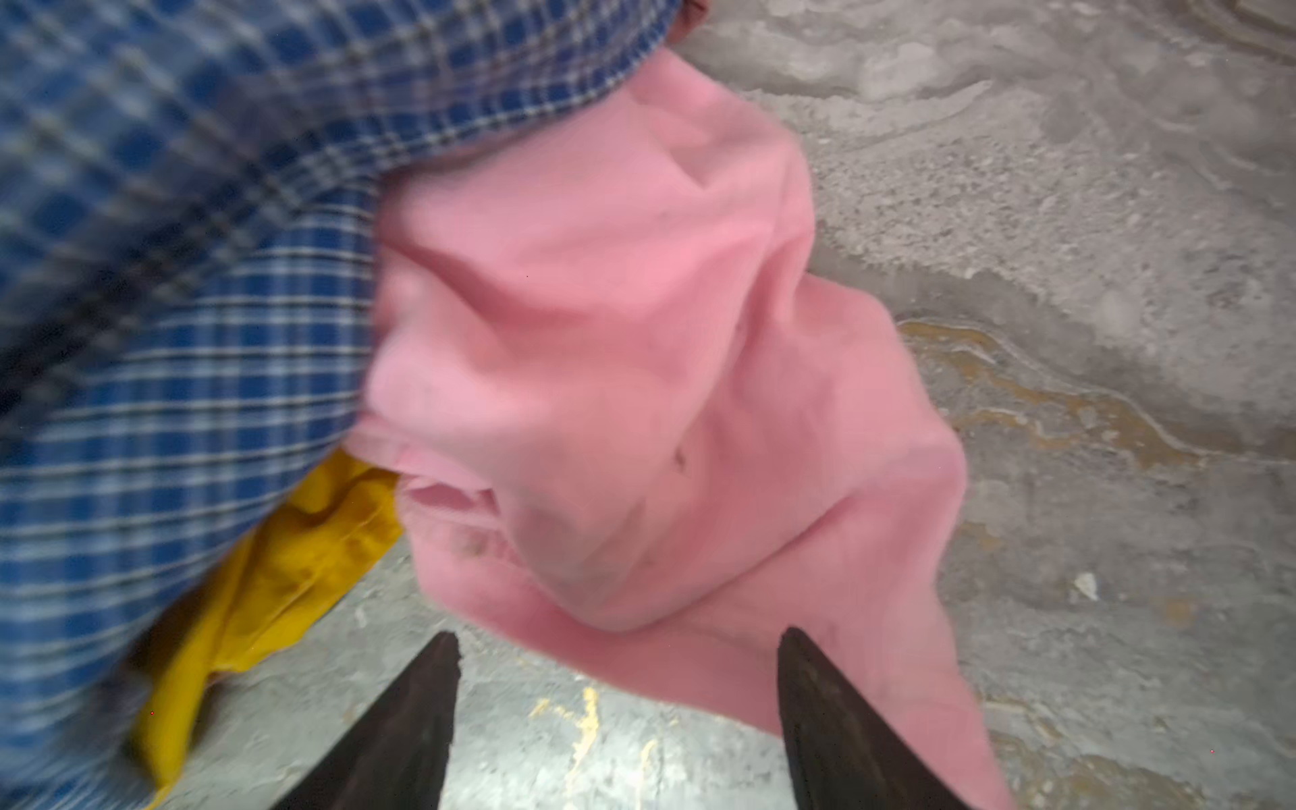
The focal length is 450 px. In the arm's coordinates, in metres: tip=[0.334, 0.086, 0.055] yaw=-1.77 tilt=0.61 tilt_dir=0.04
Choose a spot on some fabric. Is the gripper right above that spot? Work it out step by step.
Fabric: at (294, 566)
Going straight down, the gripper lands at: (638, 592)
Gap right in the image ≈ -0.100 m
Gap up in the image ≈ 0.008 m
Image right, in the arm's axes = (cos(yaw), sin(yaw)) = (cos(-1.77), sin(-1.77)) = (-0.198, -0.980)
Image up, in the arm's axes = (-sin(yaw), cos(yaw)) = (0.980, -0.198)
Move = gap right × image right + gap up × image up = -0.100 × (-0.198, -0.980) + 0.008 × (0.980, -0.198) = (0.028, 0.096) m
Target = tip + move = (0.334, 0.086) + (0.028, 0.096) = (0.362, 0.182) m
Distance to move = √(0.028² + 0.096²) = 0.100 m
Lined up (within 0.02 m)? 0.100 ≥ 0.02, so no
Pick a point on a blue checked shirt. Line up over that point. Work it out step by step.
Blue checked shirt: at (204, 127)
Going straight down, the gripper lands at: (638, 592)
Gap right in the image ≈ -0.042 m
Gap up in the image ≈ 0.077 m
Image right, in the arm's axes = (cos(yaw), sin(yaw)) = (cos(-1.77), sin(-1.77)) = (-0.198, -0.980)
Image up, in the arm's axes = (-sin(yaw), cos(yaw)) = (0.980, -0.198)
Move = gap right × image right + gap up × image up = -0.042 × (-0.198, -0.980) + 0.077 × (0.980, -0.198) = (0.084, 0.026) m
Target = tip + move = (0.334, 0.086) + (0.084, 0.026) = (0.418, 0.112) m
Distance to move = √(0.084² + 0.026²) = 0.088 m
Already lined up (within 0.02 m)? 0.088 ≥ 0.02, so no
